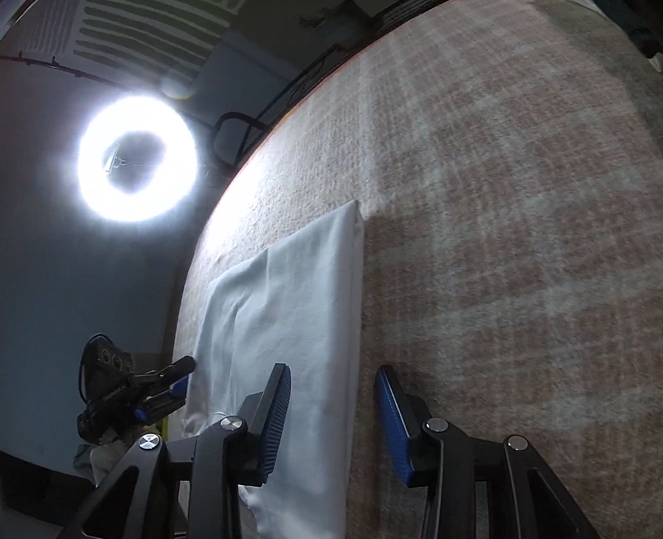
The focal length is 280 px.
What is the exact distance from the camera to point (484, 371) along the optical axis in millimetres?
85

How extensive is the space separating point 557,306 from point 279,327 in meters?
0.15

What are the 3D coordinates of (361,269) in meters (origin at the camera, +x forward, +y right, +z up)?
(0.150, 0.016, 0.000)

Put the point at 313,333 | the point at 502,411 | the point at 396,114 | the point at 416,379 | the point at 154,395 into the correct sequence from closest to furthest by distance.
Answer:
the point at 502,411
the point at 416,379
the point at 313,333
the point at 396,114
the point at 154,395

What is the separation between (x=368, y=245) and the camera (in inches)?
6.11

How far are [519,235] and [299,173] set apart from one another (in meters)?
0.22

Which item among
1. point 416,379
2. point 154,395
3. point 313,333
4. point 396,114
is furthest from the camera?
point 154,395

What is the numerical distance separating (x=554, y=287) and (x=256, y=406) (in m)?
0.12

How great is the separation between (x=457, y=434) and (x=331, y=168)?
20.7cm

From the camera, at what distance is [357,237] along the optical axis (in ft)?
0.52

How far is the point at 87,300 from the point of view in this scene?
5.385ft

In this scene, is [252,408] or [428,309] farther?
[428,309]

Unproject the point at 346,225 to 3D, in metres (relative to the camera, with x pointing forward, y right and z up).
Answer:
(0.160, 0.008, 0.025)

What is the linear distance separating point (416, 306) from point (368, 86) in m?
0.22

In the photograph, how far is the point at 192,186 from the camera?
1.824 feet

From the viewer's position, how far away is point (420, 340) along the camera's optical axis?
111mm

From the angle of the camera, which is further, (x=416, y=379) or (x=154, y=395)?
(x=154, y=395)

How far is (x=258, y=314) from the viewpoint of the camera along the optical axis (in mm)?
194

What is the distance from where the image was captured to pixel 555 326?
0.232 feet

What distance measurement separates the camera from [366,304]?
143 millimetres

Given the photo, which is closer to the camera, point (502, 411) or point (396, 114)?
point (502, 411)

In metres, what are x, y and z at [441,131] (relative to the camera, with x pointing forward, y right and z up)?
(0.141, 0.064, 0.082)

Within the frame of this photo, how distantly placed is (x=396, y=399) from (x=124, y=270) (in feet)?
8.26
